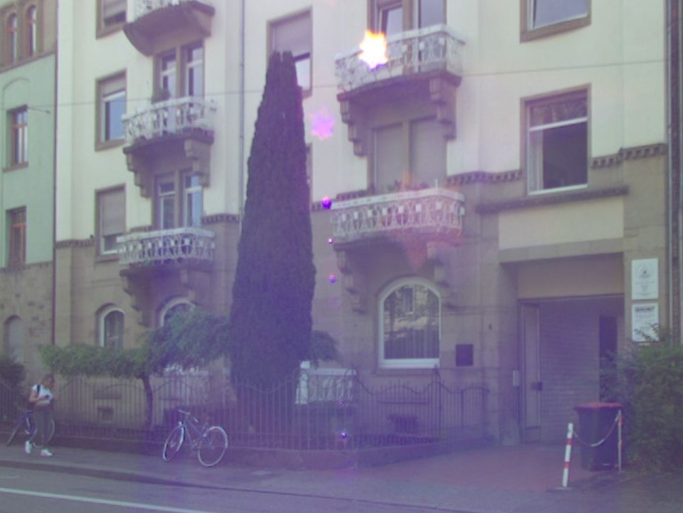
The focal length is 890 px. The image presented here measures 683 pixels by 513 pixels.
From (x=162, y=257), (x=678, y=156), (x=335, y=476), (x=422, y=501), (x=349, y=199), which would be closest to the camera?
(x=422, y=501)

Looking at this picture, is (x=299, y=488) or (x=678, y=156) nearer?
(x=299, y=488)

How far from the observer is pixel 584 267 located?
18891 mm

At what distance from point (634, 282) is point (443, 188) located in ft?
15.8

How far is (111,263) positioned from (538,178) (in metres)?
14.0

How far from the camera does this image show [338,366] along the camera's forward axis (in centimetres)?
2179

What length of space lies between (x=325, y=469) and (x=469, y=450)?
433 cm

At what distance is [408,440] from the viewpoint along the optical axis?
1748 cm

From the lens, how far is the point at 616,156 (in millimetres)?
18001

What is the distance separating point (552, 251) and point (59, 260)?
669 inches

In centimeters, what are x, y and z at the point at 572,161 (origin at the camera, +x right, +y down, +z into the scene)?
(594, -234, 2331)

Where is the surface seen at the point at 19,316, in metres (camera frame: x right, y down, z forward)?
(-11.00, 2.02, 30.15)

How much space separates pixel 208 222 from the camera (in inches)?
962

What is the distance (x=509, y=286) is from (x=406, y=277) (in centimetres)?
247

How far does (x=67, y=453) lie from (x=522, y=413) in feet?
32.2

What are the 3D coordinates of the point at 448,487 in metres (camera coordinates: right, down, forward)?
(1.56, 3.25, 12.57)

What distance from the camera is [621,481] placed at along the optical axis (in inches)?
494

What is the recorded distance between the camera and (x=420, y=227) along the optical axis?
19224 mm

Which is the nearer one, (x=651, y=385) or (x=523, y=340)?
(x=651, y=385)

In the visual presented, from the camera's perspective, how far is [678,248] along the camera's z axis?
1715 centimetres

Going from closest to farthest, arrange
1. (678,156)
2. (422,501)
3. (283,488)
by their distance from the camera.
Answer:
(422,501) → (283,488) → (678,156)

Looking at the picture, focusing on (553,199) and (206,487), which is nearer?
(206,487)

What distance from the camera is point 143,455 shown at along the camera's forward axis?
16708 mm
